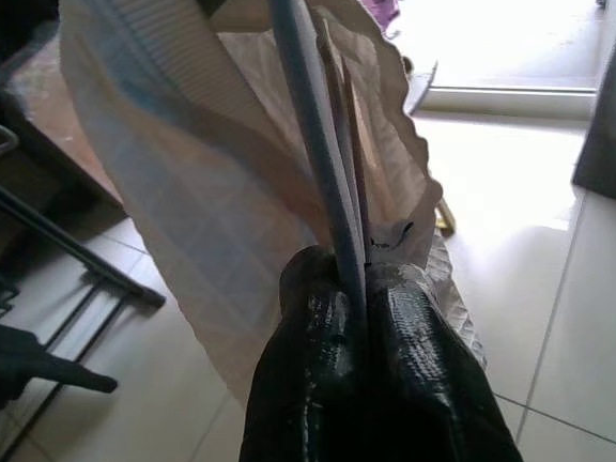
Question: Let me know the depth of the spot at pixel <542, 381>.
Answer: About 77.5 cm

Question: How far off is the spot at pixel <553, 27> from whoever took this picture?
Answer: About 112.2 cm

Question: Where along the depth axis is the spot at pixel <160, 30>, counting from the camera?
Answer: About 11.5 cm

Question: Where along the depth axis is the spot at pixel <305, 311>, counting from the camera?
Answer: About 6.6 cm

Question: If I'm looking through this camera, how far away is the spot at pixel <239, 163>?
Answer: About 12.1 cm

